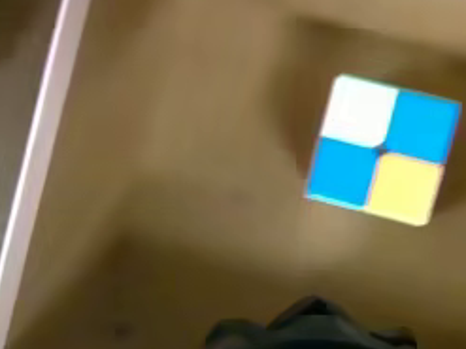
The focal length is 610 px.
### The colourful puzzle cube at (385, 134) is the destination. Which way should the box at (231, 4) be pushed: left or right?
right

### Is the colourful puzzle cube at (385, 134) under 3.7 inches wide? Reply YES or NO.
YES

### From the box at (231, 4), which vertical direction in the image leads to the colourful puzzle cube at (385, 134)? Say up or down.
down

